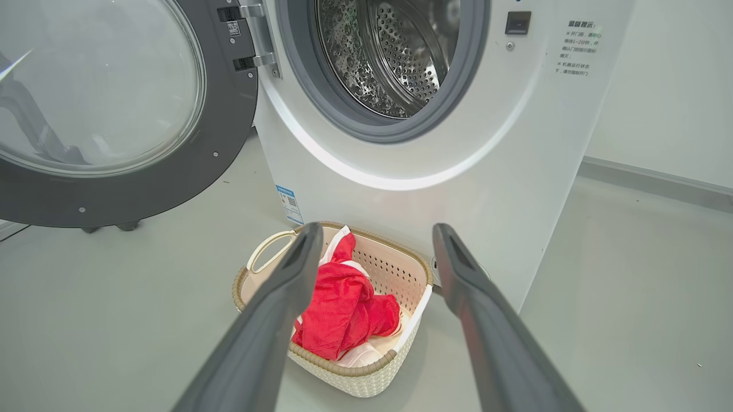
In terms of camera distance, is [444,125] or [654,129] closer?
[444,125]

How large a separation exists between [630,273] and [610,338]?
0.626 ft

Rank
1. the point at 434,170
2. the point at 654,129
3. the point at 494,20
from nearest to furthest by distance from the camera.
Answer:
the point at 494,20, the point at 434,170, the point at 654,129

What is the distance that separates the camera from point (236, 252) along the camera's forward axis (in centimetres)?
74.2

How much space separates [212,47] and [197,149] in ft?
0.524

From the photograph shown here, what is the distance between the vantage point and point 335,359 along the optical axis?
1.351ft

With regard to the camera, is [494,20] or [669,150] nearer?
[494,20]

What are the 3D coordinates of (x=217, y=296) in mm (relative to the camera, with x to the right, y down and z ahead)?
(-324, 205, 620)

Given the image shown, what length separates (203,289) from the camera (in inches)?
25.27

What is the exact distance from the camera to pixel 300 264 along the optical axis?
8.1 cm

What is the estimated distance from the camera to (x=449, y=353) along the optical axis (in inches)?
18.39

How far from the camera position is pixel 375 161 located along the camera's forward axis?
1.612 feet

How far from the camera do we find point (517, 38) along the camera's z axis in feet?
0.919

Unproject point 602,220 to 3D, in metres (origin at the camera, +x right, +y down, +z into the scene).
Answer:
(0.621, 0.042, 0.710)

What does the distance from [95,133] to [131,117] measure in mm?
48

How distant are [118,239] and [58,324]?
0.300 meters

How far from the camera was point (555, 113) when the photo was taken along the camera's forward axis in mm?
282

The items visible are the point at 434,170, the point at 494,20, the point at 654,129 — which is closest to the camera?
the point at 494,20

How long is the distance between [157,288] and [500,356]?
806 millimetres

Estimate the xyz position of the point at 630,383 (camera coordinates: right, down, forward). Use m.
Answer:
(0.406, 0.272, 0.399)

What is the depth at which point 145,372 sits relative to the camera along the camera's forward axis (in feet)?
1.603

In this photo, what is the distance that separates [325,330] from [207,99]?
399 mm
